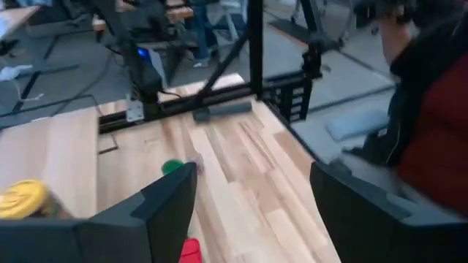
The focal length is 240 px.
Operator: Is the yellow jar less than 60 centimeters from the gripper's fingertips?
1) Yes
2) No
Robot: 1) Yes
